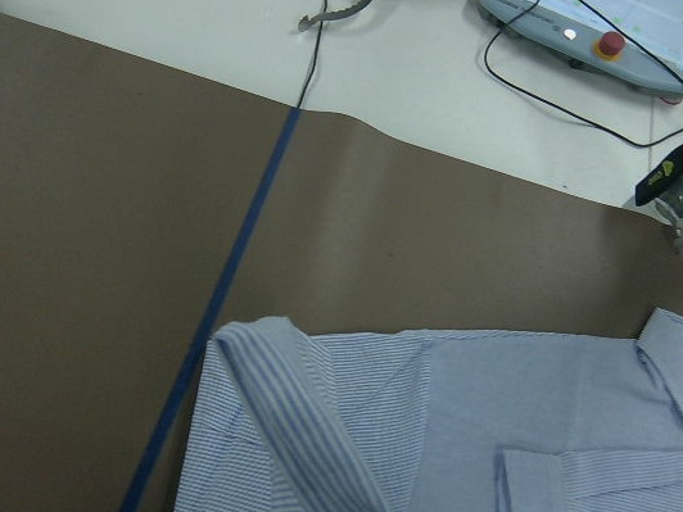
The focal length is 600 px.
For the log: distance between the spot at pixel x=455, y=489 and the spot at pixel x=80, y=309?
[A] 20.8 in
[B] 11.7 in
[B] 11.7 in
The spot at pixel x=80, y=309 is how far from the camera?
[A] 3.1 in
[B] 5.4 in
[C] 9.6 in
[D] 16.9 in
[D] 16.9 in
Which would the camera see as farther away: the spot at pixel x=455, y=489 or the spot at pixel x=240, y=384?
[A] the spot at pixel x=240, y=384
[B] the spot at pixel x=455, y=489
[B] the spot at pixel x=455, y=489
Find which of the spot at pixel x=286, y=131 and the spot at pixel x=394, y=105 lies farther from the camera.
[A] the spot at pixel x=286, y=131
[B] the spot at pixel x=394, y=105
[B] the spot at pixel x=394, y=105
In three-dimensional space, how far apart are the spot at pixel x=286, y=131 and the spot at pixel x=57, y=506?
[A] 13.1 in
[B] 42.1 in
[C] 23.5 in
[A] 13.1 in
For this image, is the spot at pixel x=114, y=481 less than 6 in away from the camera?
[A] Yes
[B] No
[B] No
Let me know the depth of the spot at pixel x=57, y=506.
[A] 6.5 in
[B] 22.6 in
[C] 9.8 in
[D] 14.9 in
[D] 14.9 in
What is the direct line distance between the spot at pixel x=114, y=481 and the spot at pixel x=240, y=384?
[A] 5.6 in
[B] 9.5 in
[B] 9.5 in
